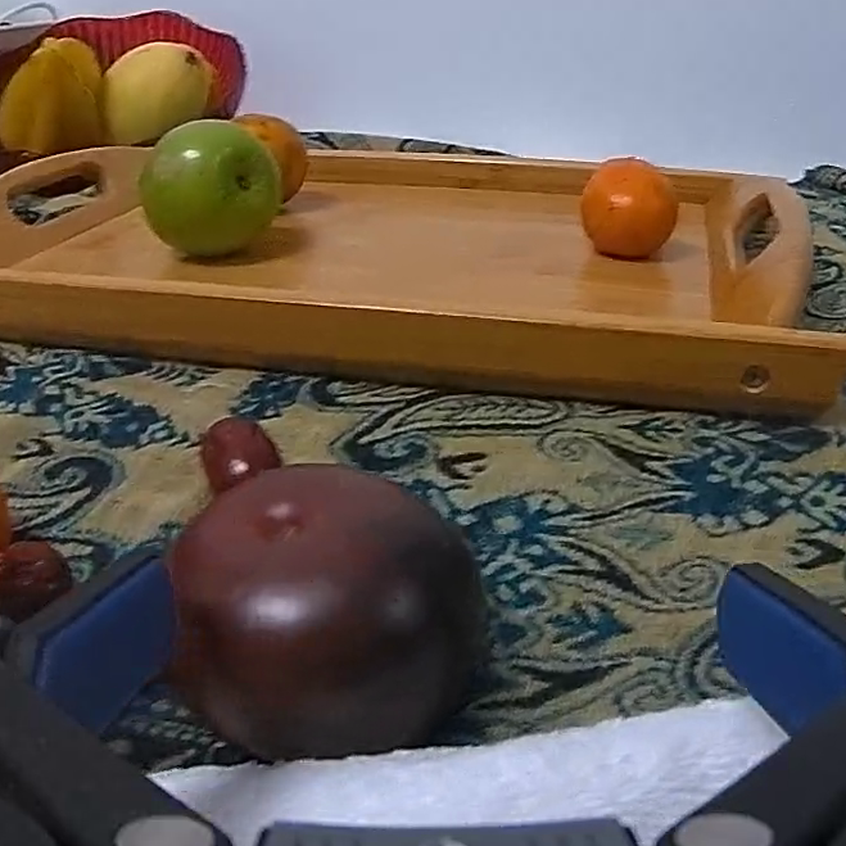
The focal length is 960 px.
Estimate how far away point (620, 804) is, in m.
0.13
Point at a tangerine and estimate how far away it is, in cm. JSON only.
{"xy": [627, 203], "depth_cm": 38.9}
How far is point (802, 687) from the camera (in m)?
0.10
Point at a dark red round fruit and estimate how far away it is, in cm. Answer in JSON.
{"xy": [328, 604], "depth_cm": 16.0}
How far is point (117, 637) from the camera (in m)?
0.11
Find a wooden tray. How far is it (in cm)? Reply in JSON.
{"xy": [406, 267], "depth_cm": 39.6}
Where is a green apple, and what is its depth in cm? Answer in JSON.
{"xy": [213, 180], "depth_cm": 37.9}
